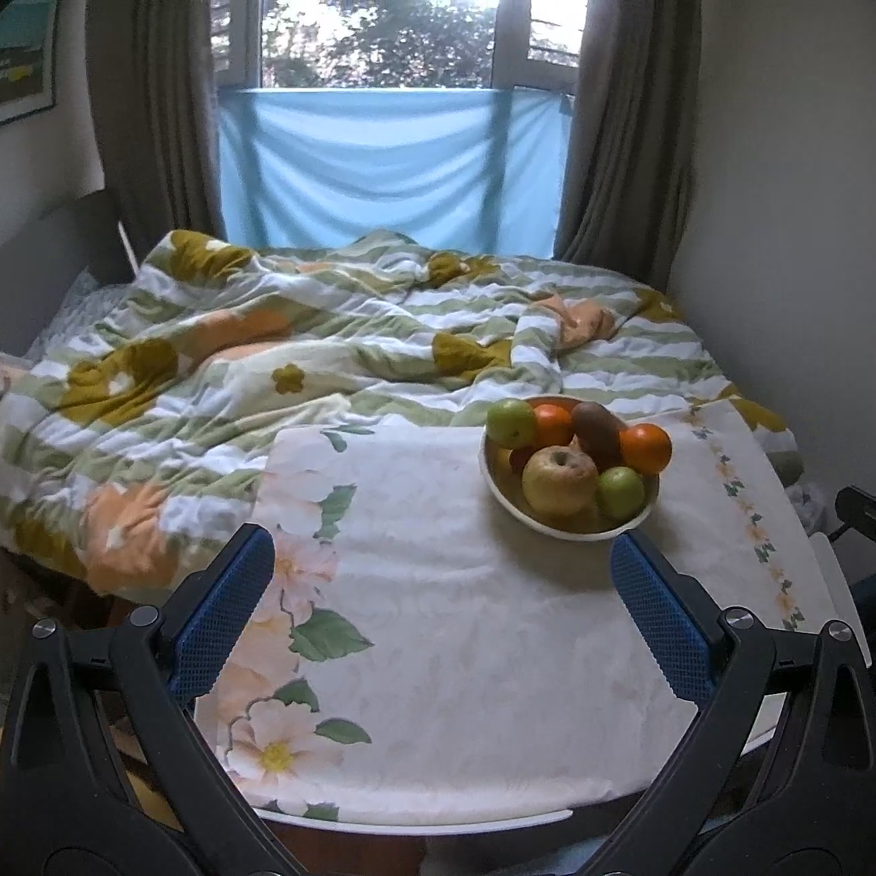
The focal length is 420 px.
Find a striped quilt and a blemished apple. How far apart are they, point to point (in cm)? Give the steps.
Striped quilt: pixel (118, 463), depth ≈ 61.9 cm
Blemished apple: pixel (560, 476), depth ≈ 35.9 cm
Difference across the image ≈ 73.7 cm
Depth difference = 61.9 - 35.9 = 26.0 cm
Total distance = √(difference across the image² + depth difference²) = √(73.7² + 26.0²) = 78.2 cm
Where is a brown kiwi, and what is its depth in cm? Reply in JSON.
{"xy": [598, 427], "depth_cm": 40.8}
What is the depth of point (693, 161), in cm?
107.8
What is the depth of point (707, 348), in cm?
118.1
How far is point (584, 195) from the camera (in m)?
1.308
